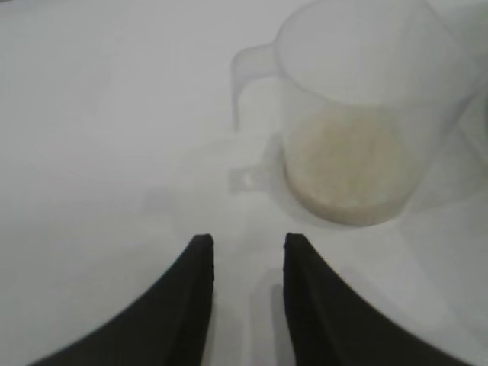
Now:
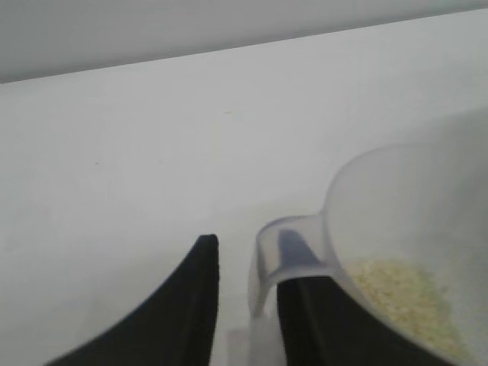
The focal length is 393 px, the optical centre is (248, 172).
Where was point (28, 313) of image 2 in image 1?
[92, 144]
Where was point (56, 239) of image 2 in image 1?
[112, 99]
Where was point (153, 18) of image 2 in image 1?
out of view
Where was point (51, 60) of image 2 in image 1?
out of view
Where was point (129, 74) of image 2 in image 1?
out of view
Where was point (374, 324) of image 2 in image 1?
on the gripper
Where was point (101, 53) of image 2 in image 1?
out of view
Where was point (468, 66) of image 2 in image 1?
out of view
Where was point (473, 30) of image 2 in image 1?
out of view
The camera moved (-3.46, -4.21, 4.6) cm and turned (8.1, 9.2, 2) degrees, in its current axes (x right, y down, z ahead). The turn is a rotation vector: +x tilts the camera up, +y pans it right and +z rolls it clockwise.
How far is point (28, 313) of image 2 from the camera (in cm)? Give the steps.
Same point in image 1: (92, 144)
Lens distortion: small
Without the rotation = (92, 144) rotated by (-8.1, -9.2, -2) degrees = (13, 207)
Shift in y = 207 - 313 = -106 px
Pixels from centre = 207 - 172 = 35 px
Depth = (focal length * move down - pixels from centre * move ahead) / shift = (393 * (-4.21) - 35 * 4.6) / (-106) = (-1654.53 - 161) / (-106) = -1815.53 / (-106) = 17.1 cm
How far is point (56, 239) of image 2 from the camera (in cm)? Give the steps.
Same point in image 1: (112, 99)
Lens distortion: small
Without the rotation = (112, 99) rotated by (-8.1, -9.2, -2) degrees = (38, 158)
Shift in y = 158 - 239 = -81 px
Pixels from centre = 158 - 172 = -14 px
Depth = (focal length * move down - pixels from centre * move ahead) / shift = (393 * (-4.21) - (-14) * 4.6) / (-81) = (-1654.53 - (-64.4)) / (-81) = -1590.13 / (-81) = 19.6 cm
